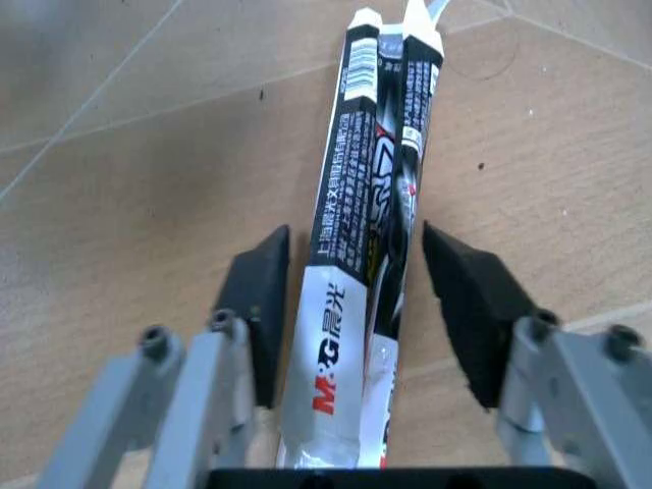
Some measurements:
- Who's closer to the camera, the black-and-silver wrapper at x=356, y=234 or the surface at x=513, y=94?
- The black-and-silver wrapper at x=356, y=234.
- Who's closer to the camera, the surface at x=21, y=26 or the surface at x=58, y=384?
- The surface at x=58, y=384.
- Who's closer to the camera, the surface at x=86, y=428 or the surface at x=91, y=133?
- The surface at x=86, y=428.
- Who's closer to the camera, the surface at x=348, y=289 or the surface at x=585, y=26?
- The surface at x=348, y=289.
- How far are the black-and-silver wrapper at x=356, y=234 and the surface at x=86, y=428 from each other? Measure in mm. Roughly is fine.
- 85 mm.
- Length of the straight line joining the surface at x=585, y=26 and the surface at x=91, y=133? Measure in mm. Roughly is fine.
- 294 mm.
